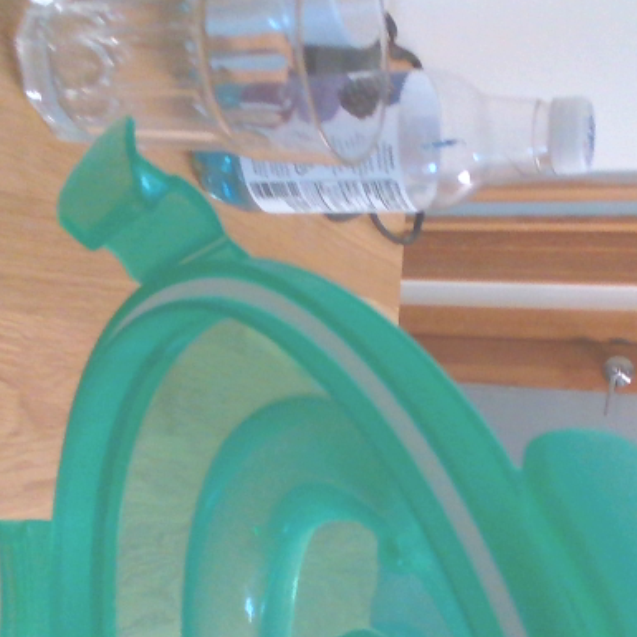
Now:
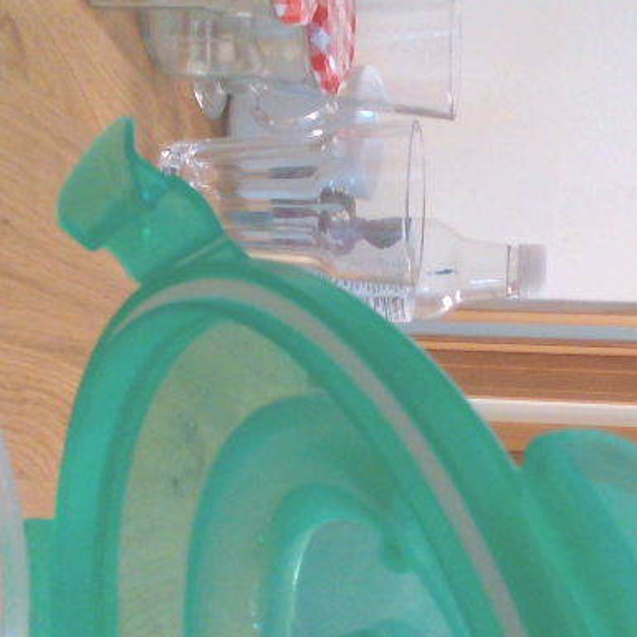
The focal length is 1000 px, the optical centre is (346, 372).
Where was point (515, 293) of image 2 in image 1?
[547, 168]
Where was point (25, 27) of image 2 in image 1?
out of view
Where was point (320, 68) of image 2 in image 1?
out of view
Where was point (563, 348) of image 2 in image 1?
out of view
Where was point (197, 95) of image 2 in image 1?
out of view
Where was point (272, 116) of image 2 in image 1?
out of view
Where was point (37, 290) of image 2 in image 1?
out of view
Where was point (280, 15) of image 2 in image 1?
out of view
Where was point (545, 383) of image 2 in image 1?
out of view
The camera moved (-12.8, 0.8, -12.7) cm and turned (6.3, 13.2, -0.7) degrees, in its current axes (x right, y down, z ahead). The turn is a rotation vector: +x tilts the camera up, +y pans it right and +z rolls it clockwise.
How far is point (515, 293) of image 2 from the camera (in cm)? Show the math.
Match in image 1: (547, 168)
Lens distortion: small
With the camera's turn undone = (547, 168) rotated by (-6.3, -13.2, 0.7) degrees = (314, 285)
Shift in x = 314 - 515 = -201 px
Pixels from centre = 314 - 346 = -32 px
Depth = (focal length × move right - pixels from centre × move ahead) / shift = (1000 × (-12.8) - (-32) × (-12.7)) / (-201) = (-12800 - 406.4) / (-201) = -13206.4 / (-201) = 65.7 cm
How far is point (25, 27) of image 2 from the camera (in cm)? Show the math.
Match in image 1: out of view, so can't triangulate
Depth ≈ 38.8 cm
